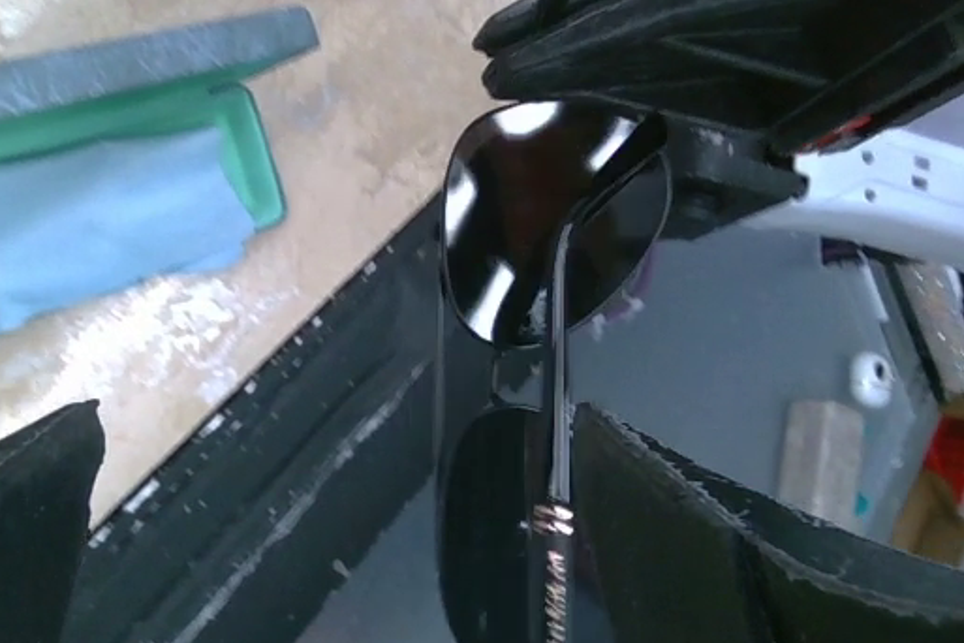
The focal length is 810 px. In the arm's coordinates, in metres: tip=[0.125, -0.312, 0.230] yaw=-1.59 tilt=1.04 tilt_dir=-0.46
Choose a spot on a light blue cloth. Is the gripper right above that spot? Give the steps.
Light blue cloth: at (31, 235)
Spot straight below the gripper: (31, 365)
Offset right in the picture ≈ -0.005 m
Offset up in the picture ≈ 0.051 m
Picture right, in the arm's axes = (cos(yaw), sin(yaw)) = (cos(-1.59), sin(-1.59)) = (-0.019, -1.000)
Picture up, in the arm's axes = (-sin(yaw), cos(yaw)) = (1.000, -0.019)
Move = offset right * picture right + offset up * picture up = -0.005 * (-0.019, -1.000) + 0.051 * (1.000, -0.019) = (0.051, 0.004) m
Goal = tip + move = (0.125, -0.312) + (0.051, 0.004) = (0.176, -0.308) m
Length of the move = sqrt(0.051^2 + 0.004^2) = 0.051 m
Lined up (within 0.02 m)? 0.051 >= 0.02, so no
